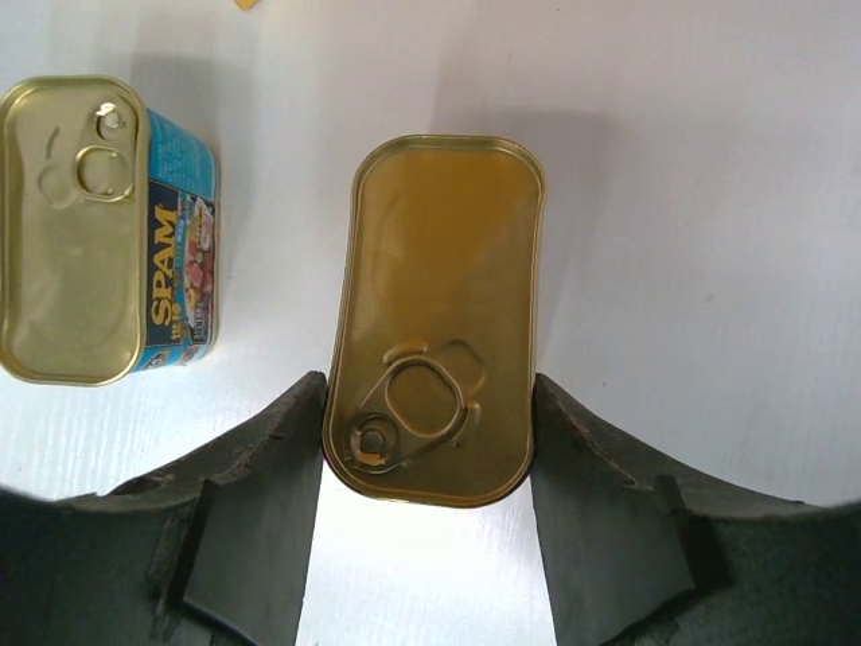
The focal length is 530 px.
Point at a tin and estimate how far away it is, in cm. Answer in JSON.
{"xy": [109, 189], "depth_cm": 17.1}
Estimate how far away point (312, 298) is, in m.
0.21
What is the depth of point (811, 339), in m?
0.19
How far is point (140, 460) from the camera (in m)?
0.22
